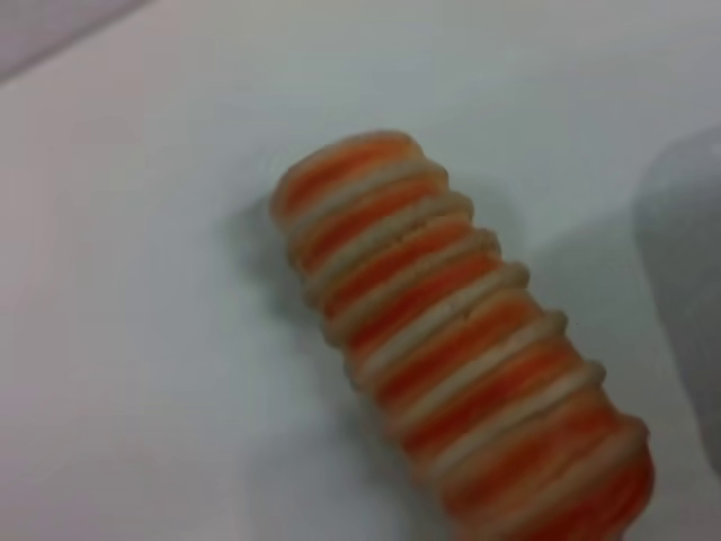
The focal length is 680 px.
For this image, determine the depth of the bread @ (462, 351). 18.8 cm
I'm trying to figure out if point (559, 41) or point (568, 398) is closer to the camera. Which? Point (568, 398)
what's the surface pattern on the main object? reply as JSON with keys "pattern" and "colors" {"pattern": "raised stripes", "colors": ["orange-red", "beige"]}
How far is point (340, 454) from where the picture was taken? 22.2 cm
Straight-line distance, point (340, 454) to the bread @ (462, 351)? 6.1 cm
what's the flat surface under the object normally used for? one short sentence It looks like a tabletop, which is used for setting things on.
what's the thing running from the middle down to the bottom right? a ridged roll, maybe toy bread
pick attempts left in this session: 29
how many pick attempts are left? 29 pick attempts
